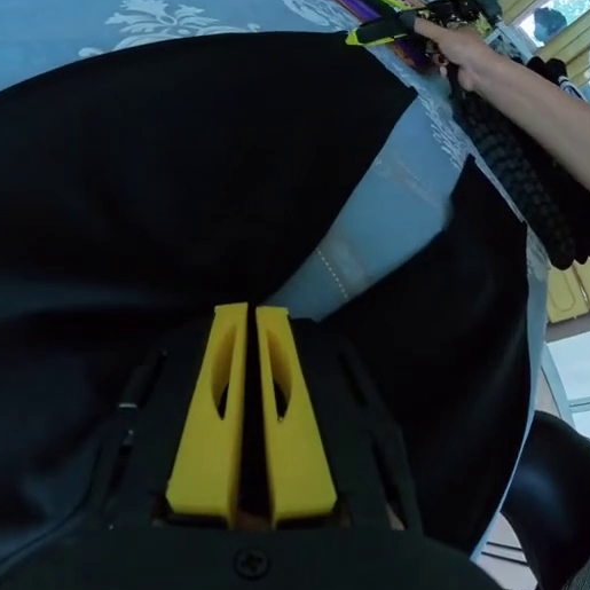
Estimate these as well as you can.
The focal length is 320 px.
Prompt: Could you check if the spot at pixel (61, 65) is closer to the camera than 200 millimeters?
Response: yep

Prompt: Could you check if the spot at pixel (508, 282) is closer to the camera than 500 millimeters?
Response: yep

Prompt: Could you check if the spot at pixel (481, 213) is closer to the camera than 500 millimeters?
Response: yep

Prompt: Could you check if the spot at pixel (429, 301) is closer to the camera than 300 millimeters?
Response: yep

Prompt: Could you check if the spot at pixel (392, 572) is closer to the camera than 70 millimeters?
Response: yep

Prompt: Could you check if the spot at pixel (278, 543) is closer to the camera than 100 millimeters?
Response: yep

